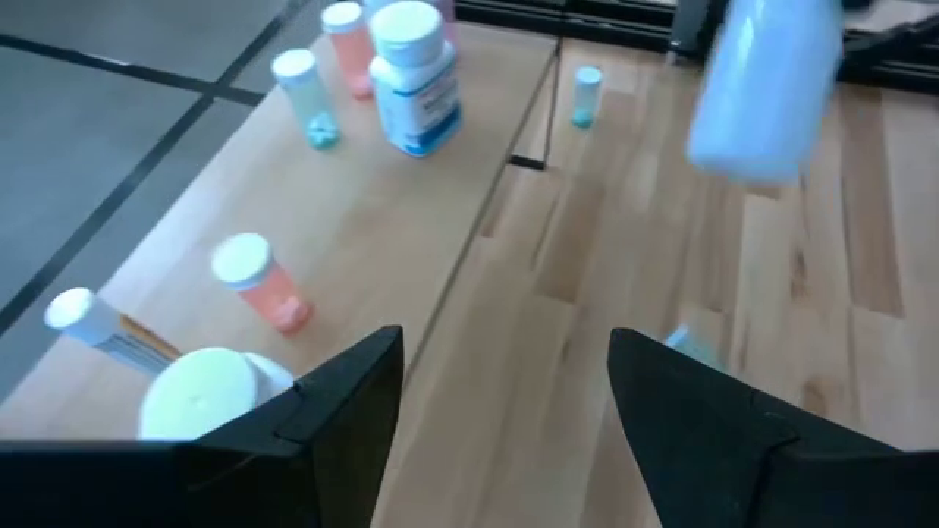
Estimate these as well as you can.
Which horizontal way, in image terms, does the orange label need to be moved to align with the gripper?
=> right
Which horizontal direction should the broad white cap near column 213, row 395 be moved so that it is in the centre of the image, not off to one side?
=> right
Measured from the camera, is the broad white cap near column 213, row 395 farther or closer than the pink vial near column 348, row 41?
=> closer
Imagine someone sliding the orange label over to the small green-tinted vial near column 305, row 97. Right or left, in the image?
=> right
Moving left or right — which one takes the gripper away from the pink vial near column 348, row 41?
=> right
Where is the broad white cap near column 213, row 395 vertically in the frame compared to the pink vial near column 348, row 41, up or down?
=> down
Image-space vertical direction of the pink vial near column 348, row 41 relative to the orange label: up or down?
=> up
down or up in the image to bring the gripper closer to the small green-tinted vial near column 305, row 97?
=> up
